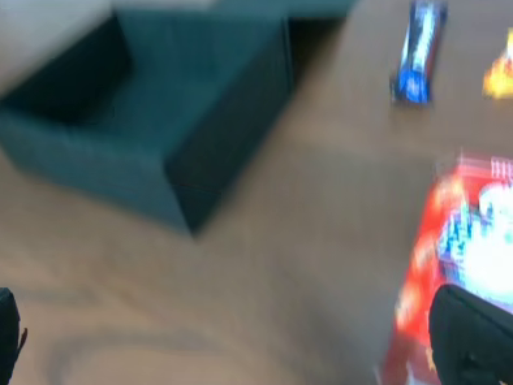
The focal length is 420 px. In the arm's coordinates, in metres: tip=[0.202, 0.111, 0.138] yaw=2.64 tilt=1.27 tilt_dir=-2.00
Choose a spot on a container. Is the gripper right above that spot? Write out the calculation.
Container: pixel (142, 116)
Where the gripper would land: below the picture
Error right in the picture ~ -0.112 m
Error up in the picture ~ 0.299 m
Picture right, in the arm's axes = (cos(yaw), sin(yaw)) = (cos(2.64), sin(2.64)) = (-0.877, 0.481)
Picture up, in the arm's axes = (-sin(yaw), cos(yaw)) = (-0.481, -0.877)
Move = error right * picture right + error up * picture up = -0.112 * (-0.877, 0.481) + 0.299 * (-0.481, -0.877) = (-0.046, -0.316) m
Goal = tip + move = (0.202, 0.111) + (-0.046, -0.316) = (0.156, -0.205) m
Distance to move = sqrt((-0.046)**2 + (-0.316)**2) = 0.319 m
Lined up (within 0.02 m)? 0.319 >= 0.02, so no
